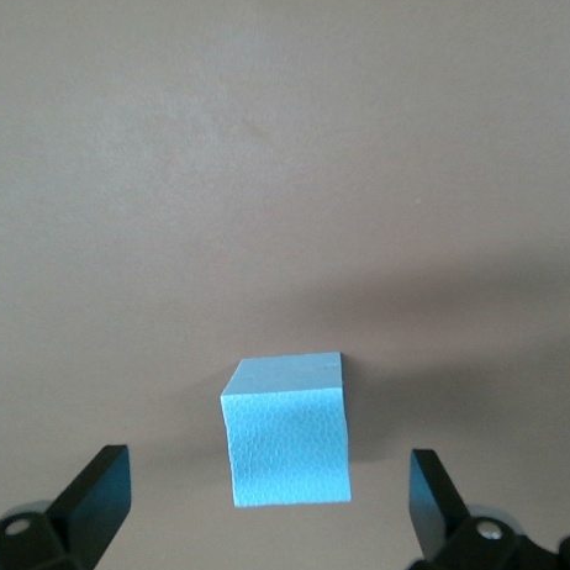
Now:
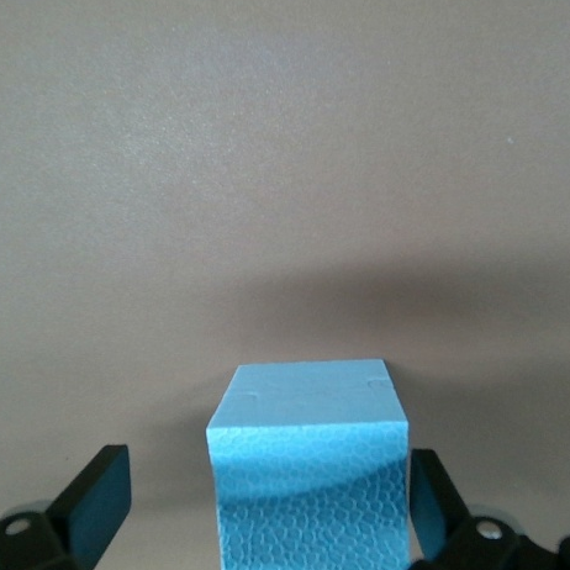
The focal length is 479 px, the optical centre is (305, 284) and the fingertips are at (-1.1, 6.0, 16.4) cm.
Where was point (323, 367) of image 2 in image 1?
[299, 358]
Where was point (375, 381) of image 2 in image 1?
[330, 366]
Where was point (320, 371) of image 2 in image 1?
[296, 361]
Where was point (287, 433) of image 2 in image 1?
[269, 397]
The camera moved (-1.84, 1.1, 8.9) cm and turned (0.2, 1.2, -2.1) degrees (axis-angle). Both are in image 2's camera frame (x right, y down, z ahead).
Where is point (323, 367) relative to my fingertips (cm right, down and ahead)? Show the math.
Same point in image 1: (299, 358)
Lens distortion: small
Corrected for the turn = (299, 358) rotated by (-0.2, -1.2, 2.1) degrees = (286, 359)
Shift in x = 286 - 323 = -37 px
Pixels from centre = 286 - 305 = -19 px
Depth = (focal length × move right - pixels from centre × move ahead) / shift = (479 × (-1.84) - (-19) × 8.9) / (-37) = (-881.36 - (-169.1)) / (-37) = -712.26 / (-37) = 19.3 cm
Right of the camera = (x - centre x) × depth / focal length = (323 - 305) × 19.3 / 479 = 0.7 cm
Down from the camera = (y - centre y) × depth / focal length = (367 - 284) × 19.3 / 479 = 3.3 cm
Offset = (right, down, depth) - fingertips = (0.7, 3.3, 19.3) - (-1.1, 6.0, 16.4) = (1.8, -2.7, 2.9) cm
If I closed now, would that point be between the fingertips? no
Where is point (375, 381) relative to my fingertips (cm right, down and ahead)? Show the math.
Same point in image 1: (330, 366)
Lens distortion: small
Corrected for the turn = (330, 366) rotated by (-0.2, -1.2, 2.1) degrees = (317, 368)
Shift in x = 317 - 375 = -58 px
Pixels from centre = 317 - 305 = 12 px
Depth = (focal length × move right - pixels from centre × move ahead) / shift = (479 × (-1.84) - 12 × 8.9) / (-58) = (-881.36 - 106.8) / (-58) = -988.16 / (-58) = 17.0 cm
Right of the camera = (x - centre x) × depth / focal length = (375 - 305) × 17.0 / 479 = 2.5 cm
Down from the camera = (y - centre y) × depth / focal length = (381 - 284) × 17.0 / 479 = 3.4 cm
Offset = (right, down, depth) - fingertips = (2.5, 3.4, 17.0) - (-1.1, 6.0, 16.4) = (3.6, -2.6, 0.6) cm
If I closed now, would that point be between the fingertips? no
